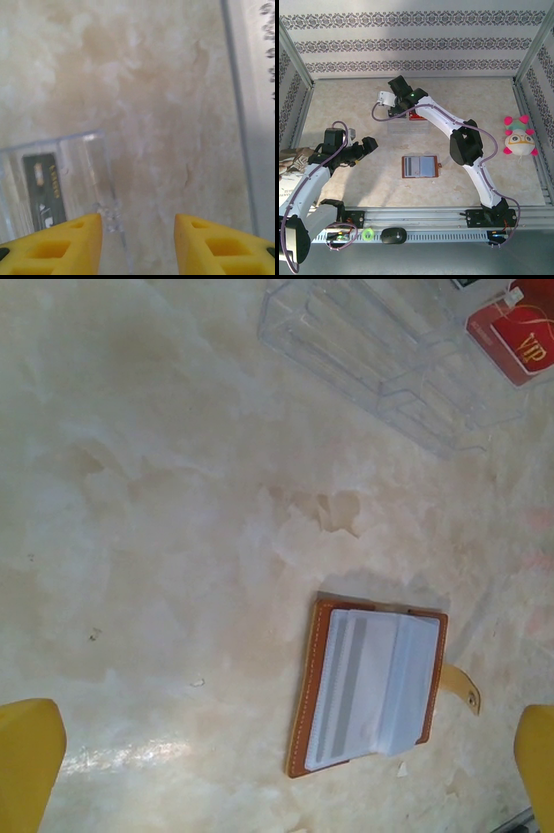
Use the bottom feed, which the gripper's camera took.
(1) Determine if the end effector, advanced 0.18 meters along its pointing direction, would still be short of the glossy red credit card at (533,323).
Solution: Yep.
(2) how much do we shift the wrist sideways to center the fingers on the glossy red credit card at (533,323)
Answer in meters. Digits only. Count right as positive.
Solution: 0.145
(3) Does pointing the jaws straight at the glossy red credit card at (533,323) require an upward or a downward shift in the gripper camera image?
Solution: up
